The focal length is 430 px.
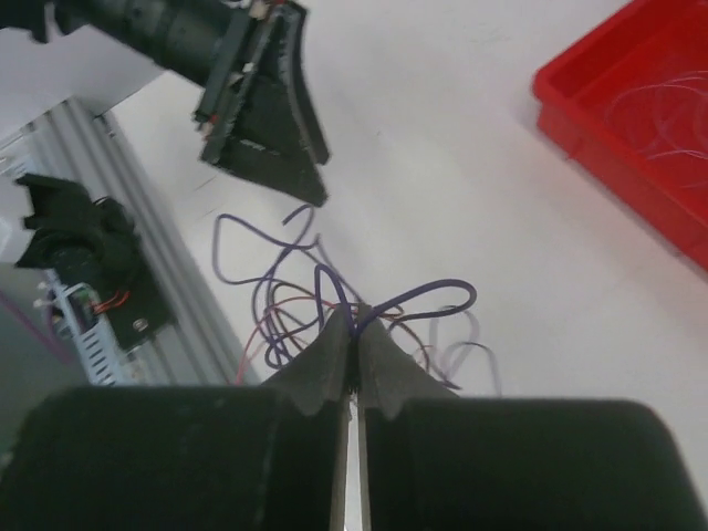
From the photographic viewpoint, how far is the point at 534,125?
0.496m

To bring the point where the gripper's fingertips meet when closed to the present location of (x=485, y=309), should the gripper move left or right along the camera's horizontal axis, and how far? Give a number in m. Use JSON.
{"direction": "right", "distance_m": 0.133}

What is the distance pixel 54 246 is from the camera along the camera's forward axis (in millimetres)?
391

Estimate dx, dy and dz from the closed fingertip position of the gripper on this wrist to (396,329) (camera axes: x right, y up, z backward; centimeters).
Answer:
(4.4, -4.2, -29.8)

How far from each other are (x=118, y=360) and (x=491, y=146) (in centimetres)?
48.8

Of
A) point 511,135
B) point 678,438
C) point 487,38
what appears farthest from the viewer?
point 487,38

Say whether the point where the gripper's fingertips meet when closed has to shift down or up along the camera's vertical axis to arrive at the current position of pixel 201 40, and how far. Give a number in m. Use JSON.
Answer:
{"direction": "up", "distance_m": 0.159}

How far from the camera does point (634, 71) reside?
49.3cm

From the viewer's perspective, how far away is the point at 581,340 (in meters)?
0.415

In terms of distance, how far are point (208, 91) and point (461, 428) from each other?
10.84 inches

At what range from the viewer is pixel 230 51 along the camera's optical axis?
0.255 meters

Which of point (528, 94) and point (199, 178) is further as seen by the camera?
point (199, 178)

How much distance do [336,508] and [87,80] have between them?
0.756 meters

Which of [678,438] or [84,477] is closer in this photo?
[84,477]

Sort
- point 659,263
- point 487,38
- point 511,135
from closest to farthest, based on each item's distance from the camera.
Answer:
point 659,263
point 511,135
point 487,38

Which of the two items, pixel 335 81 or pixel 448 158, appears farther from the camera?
pixel 335 81

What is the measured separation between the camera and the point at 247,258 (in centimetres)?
50.0

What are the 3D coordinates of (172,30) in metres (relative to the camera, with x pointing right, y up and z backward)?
(-0.111, 0.145, -0.258)

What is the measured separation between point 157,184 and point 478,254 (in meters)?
0.412

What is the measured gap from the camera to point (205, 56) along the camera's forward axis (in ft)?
0.874

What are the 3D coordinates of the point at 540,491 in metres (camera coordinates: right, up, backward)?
(0.012, -0.015, -0.029)

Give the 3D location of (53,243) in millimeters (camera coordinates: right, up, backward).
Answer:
(-274, 25, -388)

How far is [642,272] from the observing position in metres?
0.426

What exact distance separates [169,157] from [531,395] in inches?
20.40

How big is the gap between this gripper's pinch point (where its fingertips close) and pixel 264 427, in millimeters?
118

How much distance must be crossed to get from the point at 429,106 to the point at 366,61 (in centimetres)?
11.4

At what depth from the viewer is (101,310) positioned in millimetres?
500
